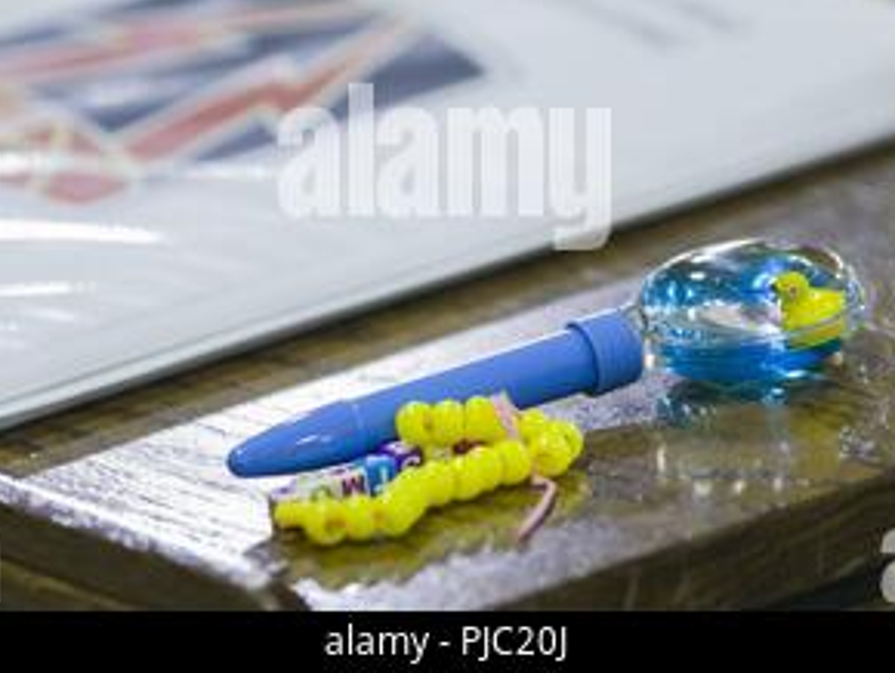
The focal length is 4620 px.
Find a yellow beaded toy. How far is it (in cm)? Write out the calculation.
Pixel: (442, 470)
Opposite edges: (282, 529), (572, 424)
Size in the image = √((572 − 282)² + (529 − 424)²) = 308 px
Physical size ≈ 5.5 cm
Distance from the camera = focal length × physical size / size in the image = 4620 × 5.5 / 308 = 82.5 cm
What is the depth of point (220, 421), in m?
0.86
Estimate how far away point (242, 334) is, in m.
0.89
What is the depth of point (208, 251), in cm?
91.2
